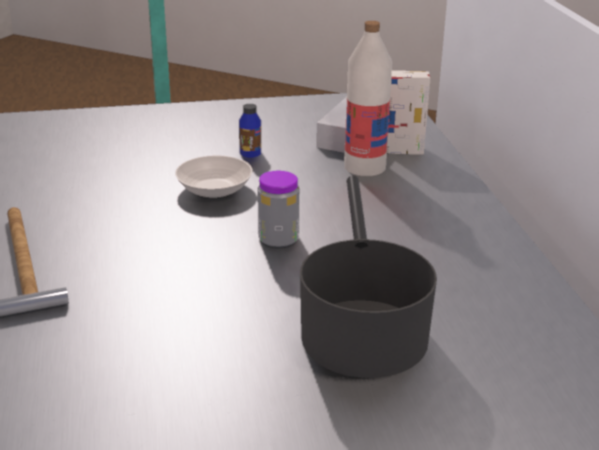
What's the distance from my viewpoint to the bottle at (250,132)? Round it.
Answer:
roughly 6 feet
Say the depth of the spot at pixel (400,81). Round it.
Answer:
roughly 6 feet
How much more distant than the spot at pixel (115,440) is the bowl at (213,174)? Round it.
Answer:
roughly 2 feet
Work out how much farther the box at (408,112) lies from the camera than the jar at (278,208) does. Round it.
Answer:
roughly 1 foot
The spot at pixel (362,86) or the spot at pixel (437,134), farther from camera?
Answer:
the spot at pixel (437,134)
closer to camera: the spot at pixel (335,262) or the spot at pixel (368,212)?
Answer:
the spot at pixel (335,262)
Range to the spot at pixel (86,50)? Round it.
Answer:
roughly 17 feet
